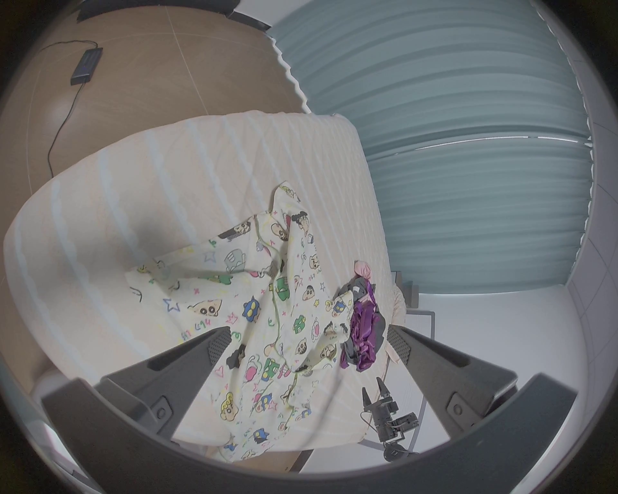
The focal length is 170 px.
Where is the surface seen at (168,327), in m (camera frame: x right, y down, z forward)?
(-0.181, 0.105, 0.164)

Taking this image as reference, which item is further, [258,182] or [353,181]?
[353,181]

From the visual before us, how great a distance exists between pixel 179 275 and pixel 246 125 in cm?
31.9

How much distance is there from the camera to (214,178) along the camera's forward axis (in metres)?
0.242

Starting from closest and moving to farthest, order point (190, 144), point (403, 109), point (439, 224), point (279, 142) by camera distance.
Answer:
point (190, 144)
point (279, 142)
point (403, 109)
point (439, 224)

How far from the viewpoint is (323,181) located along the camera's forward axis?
52.9cm

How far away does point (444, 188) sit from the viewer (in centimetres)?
111.5

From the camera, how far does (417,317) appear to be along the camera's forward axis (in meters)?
1.598

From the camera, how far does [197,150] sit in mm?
215

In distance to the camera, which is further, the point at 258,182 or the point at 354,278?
the point at 354,278

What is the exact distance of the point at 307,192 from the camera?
0.449m

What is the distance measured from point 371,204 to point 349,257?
557 mm

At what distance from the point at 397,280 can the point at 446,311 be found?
0.706 m

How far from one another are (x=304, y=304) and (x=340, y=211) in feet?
1.219

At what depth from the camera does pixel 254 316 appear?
284mm

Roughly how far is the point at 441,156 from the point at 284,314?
1533mm

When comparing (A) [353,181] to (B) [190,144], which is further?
(A) [353,181]

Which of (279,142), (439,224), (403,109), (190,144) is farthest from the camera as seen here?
(439,224)

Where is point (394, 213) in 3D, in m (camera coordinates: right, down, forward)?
(0.829, -0.326, 1.476)

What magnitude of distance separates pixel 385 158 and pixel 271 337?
4.879 feet

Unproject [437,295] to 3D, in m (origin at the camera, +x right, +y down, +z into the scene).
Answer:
(1.619, 0.608, 1.728)

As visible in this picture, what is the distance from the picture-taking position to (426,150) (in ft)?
3.340

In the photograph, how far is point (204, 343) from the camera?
62 millimetres
